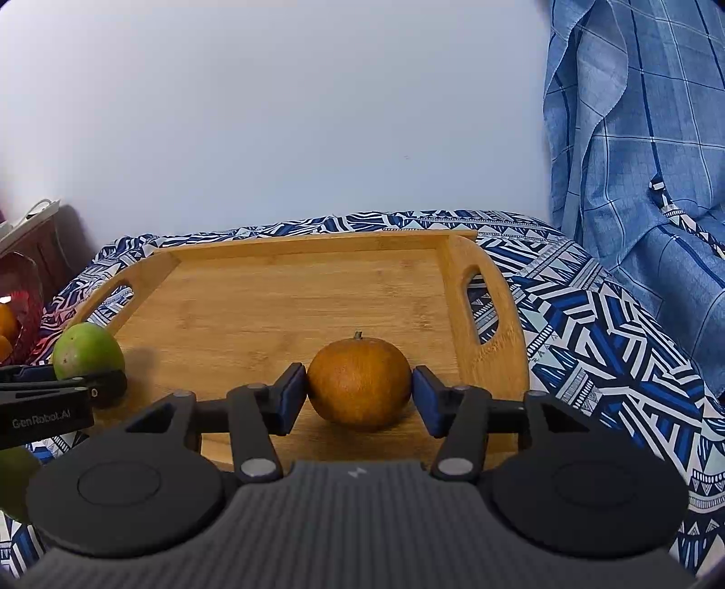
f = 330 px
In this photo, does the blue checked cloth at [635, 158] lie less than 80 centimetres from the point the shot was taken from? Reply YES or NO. YES
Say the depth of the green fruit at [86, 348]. The depth of the green fruit at [86, 348] is 0.167 metres.
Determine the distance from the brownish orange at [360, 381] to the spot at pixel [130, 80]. The 3D distance between the brownish orange at [360, 381] and the spot at pixel [130, 80] comes to 0.616 metres.
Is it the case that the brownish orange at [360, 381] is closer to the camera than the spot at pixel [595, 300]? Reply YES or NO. YES
